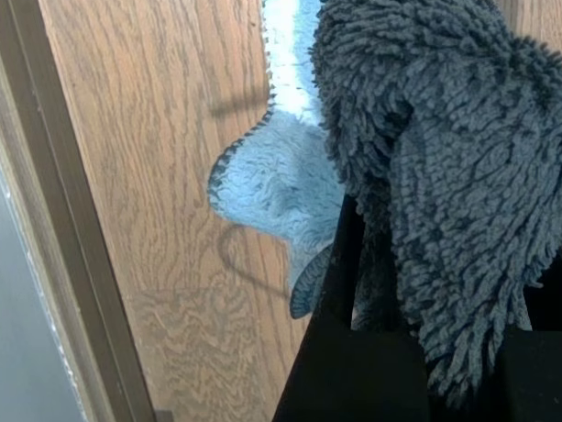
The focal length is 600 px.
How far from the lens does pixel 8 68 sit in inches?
17.24

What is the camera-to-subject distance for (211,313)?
578mm

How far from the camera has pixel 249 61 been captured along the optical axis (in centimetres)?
46.2

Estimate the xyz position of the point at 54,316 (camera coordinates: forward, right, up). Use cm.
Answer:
(50.9, -17.4, -8.2)

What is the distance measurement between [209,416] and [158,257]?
190 mm

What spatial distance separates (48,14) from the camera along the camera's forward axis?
47.0 cm

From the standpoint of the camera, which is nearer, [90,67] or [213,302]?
[90,67]

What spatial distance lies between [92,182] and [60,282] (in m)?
0.09

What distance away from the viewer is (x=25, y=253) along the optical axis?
18.87 inches

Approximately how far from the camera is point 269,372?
23.66 inches

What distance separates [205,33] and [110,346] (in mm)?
290

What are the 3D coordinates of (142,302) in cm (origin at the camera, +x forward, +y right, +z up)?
(58.4, -12.4, -8.4)

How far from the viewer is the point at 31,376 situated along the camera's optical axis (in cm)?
48.8

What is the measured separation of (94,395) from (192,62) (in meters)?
0.30

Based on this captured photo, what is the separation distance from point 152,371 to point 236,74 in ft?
1.03

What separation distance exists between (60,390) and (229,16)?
32.6 centimetres

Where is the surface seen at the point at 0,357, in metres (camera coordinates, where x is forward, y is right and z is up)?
(0.457, -0.191, -0.101)

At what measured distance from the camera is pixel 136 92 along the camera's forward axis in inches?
19.21

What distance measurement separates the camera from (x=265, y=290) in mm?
557
